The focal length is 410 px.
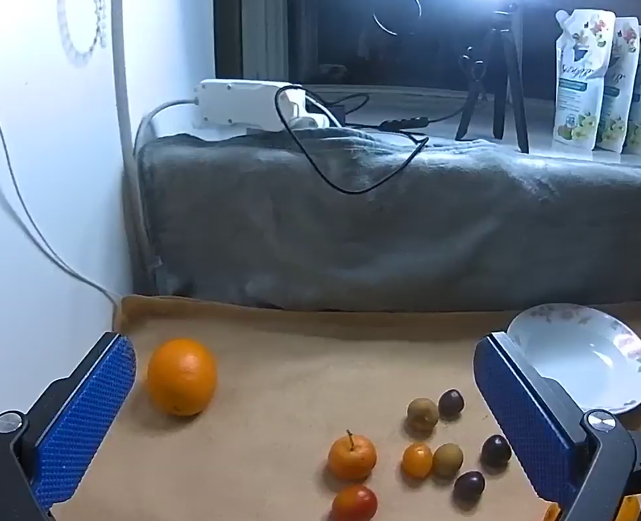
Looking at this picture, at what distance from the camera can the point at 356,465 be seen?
27.6cm

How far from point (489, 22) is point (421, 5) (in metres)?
0.659

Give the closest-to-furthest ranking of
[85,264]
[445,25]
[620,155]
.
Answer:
[85,264] < [620,155] < [445,25]

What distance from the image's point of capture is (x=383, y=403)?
356 millimetres

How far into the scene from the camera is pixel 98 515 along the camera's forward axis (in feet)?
0.750

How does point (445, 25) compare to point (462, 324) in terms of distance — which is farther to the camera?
point (445, 25)

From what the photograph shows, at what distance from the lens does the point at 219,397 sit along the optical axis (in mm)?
360

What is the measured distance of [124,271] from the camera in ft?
1.427

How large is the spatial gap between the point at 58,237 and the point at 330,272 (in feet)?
0.890

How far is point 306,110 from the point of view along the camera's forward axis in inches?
17.04

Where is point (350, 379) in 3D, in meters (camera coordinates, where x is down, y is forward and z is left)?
(0.116, 0.383, -0.030)

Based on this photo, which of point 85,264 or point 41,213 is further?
point 85,264

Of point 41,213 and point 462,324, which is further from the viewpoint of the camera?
point 462,324

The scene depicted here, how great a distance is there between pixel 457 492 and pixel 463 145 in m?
0.334

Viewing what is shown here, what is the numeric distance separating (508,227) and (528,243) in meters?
0.032

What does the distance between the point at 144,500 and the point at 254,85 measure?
40.1cm

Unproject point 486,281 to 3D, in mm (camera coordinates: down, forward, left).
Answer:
(25, 412, -179)

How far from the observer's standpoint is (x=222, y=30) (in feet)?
2.816

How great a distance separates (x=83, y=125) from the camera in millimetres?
331

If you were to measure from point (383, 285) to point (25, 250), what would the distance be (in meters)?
0.342

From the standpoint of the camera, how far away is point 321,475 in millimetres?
288

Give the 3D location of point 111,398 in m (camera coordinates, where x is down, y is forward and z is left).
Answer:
(0.038, 0.093, 0.055)

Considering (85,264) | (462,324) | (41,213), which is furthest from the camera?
(462,324)
